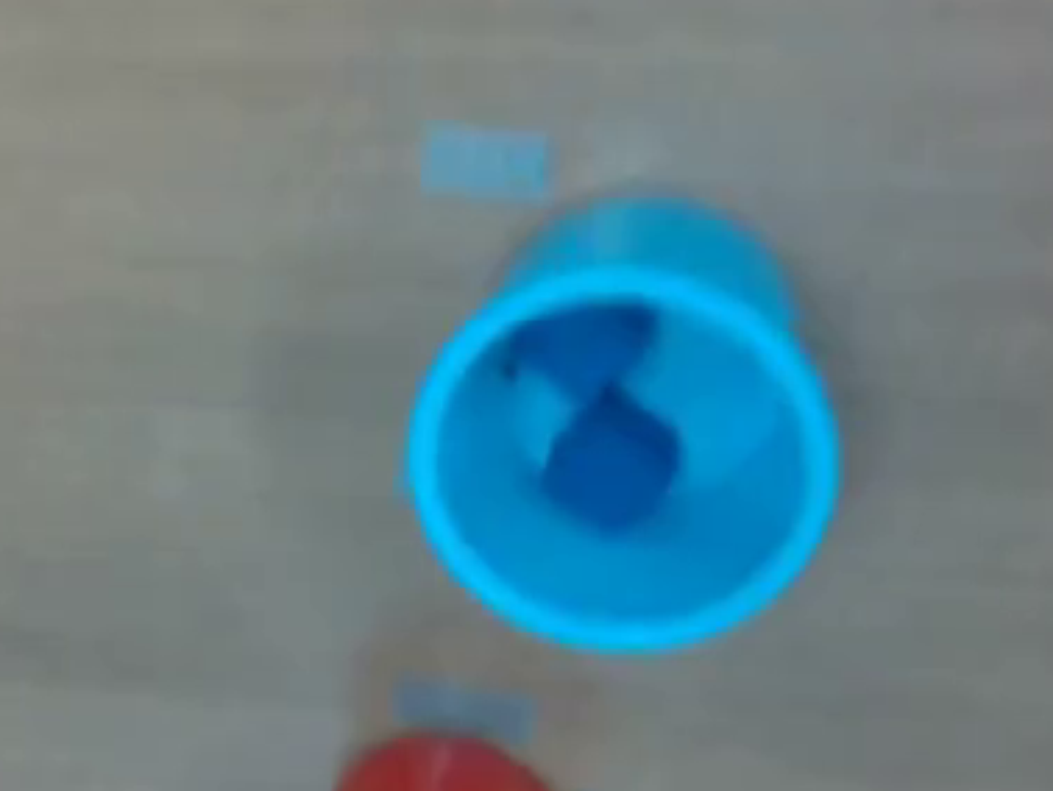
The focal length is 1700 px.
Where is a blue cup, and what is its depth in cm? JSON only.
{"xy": [725, 377], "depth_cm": 45.4}
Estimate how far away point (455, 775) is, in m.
0.526
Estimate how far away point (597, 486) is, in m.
0.452
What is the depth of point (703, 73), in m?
0.420
